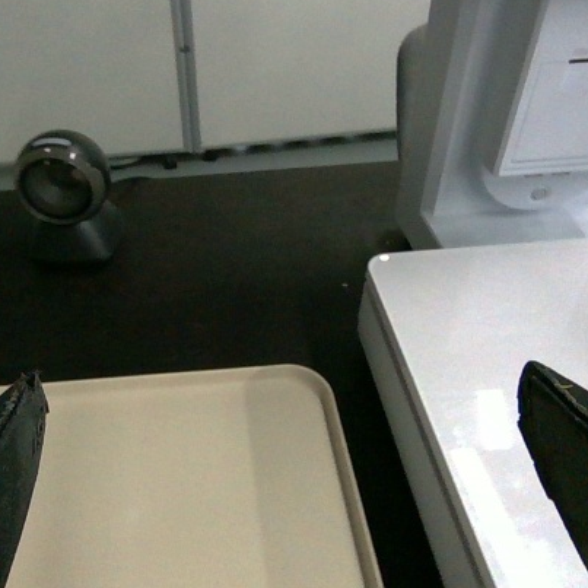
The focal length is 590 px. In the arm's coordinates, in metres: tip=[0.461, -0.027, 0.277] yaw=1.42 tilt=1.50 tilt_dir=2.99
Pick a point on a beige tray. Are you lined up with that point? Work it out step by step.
Beige tray: pixel (194, 479)
Going straight down, the gripper lands: below the picture
Offset right in the picture ≈ -0.040 m
Offset up in the picture ≈ 0.178 m
Picture right, in the arm's axes = (cos(yaw), sin(yaw)) = (cos(1.42), sin(1.42)) = (0.150, 0.989)
Picture up, in the arm's axes = (-sin(yaw), cos(yaw)) = (-0.989, 0.150)
Move = offset right * picture right + offset up * picture up = -0.040 * (0.150, 0.989) + 0.178 * (-0.989, 0.150) = (-0.182, -0.013) m
Goal = tip + move = (0.461, -0.027) + (-0.182, -0.013) = (0.279, -0.040) m
Distance to move = sqrt((-0.182)^2 + (-0.013)^2) = 0.182 m
Lined up (within 0.02 m)? 0.182 >= 0.02, so no
